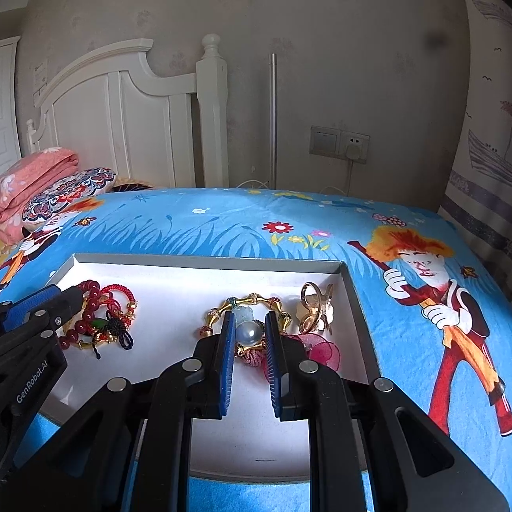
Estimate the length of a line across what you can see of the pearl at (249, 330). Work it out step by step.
Real size: about 1.5 cm
Opposite edges: (242, 346), (254, 321)
Size in pixels = sqrt((254 - 242)^2 + (346 - 321)^2) = 28 px
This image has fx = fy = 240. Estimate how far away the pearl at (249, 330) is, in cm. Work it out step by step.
Depth = focal length * real size / size in pixels = 240 * 1.5 / 28 = 12.9 cm
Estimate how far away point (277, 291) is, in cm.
22.0
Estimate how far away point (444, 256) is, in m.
0.28
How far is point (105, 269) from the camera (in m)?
0.23
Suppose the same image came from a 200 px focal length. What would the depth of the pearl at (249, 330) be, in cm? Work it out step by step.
Depth = focal length * real size / size in pixels = 200 * 1.5 / 28 = 10.7 cm
